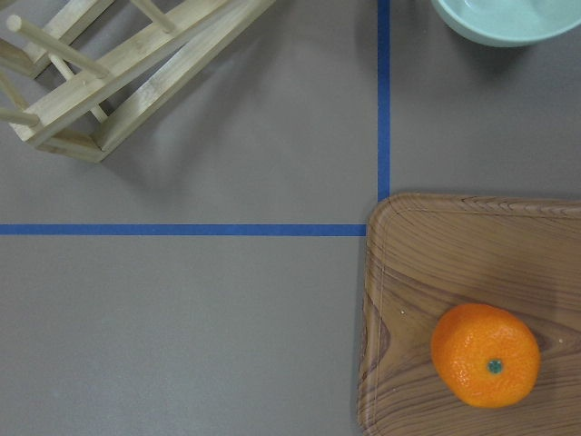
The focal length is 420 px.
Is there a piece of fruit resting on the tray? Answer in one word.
Yes
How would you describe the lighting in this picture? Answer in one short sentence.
The lighting is fairly soft and even, with only faint shadows on the table.
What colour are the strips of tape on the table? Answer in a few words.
Blue
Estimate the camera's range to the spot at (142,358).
38.4 cm or so.
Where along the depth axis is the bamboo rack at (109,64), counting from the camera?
It's roughly 29.7 cm from the lens.
